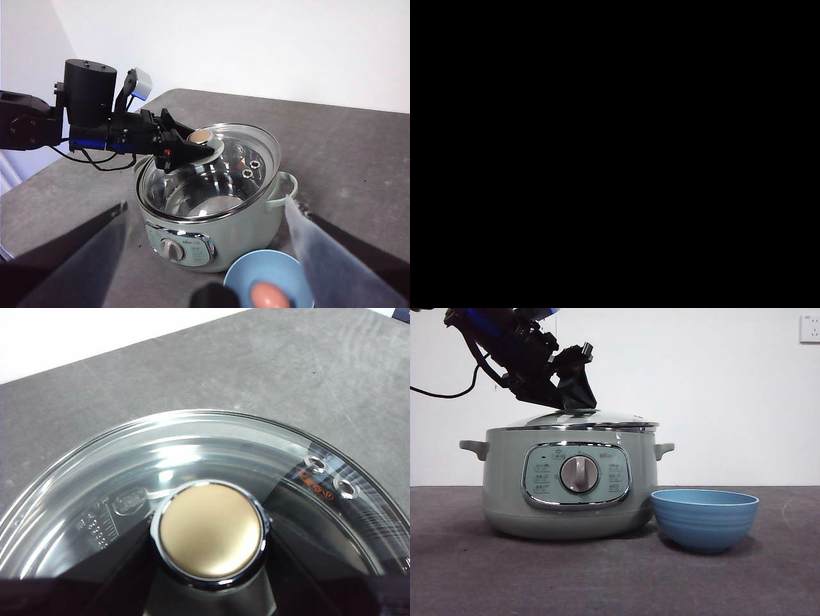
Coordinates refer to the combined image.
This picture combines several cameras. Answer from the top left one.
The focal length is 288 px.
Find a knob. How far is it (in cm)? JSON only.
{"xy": [200, 136], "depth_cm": 45.1}
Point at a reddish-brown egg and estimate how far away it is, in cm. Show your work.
Position in the image: (267, 296)
Edges: (251, 295), (286, 295)
Apparent size = 286 - 251 = 35 px
Actual size: about 4.7 cm
Distance from the camera = focal length * actual size / apparent size = 288 * 4.7 / 35 = 38.7 cm
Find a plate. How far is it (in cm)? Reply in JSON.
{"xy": [240, 276], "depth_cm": 41.9}
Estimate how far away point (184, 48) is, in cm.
102.1
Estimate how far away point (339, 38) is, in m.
0.716
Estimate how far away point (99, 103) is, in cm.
35.2
